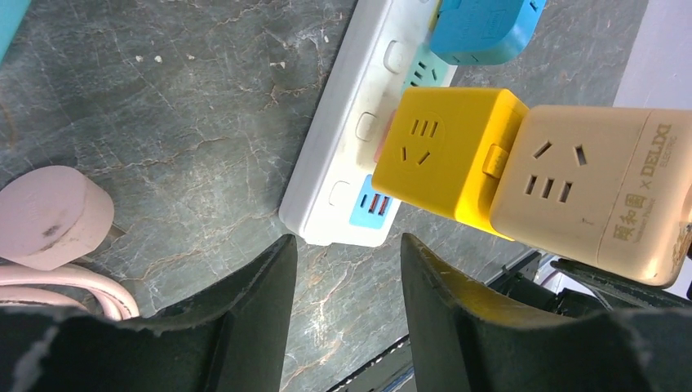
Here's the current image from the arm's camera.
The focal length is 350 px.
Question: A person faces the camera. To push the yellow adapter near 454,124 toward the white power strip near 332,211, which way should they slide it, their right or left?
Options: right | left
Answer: right

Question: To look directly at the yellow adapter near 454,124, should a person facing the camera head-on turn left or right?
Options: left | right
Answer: left

